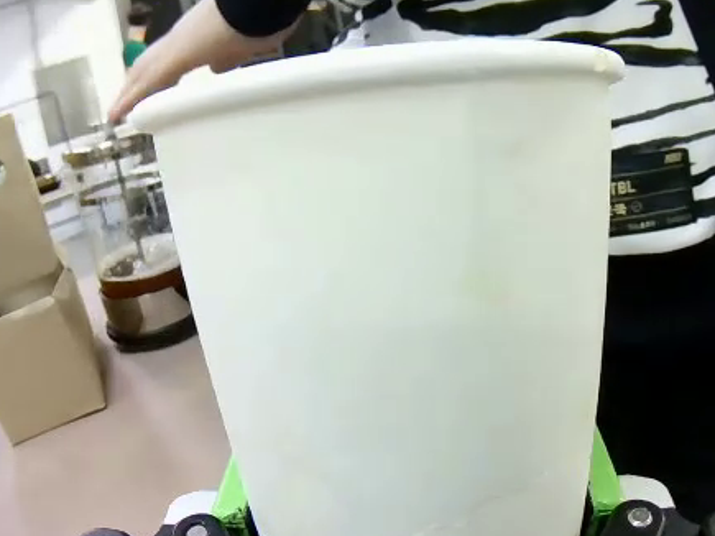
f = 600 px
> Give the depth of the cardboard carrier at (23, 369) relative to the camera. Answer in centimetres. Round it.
about 37 cm
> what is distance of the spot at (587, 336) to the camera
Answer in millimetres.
about 87 mm
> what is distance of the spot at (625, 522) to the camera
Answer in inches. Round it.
about 4 in
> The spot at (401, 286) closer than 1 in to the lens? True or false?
false
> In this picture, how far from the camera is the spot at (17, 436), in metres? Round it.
about 0.38 m
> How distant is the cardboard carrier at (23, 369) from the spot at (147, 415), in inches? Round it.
about 4 in
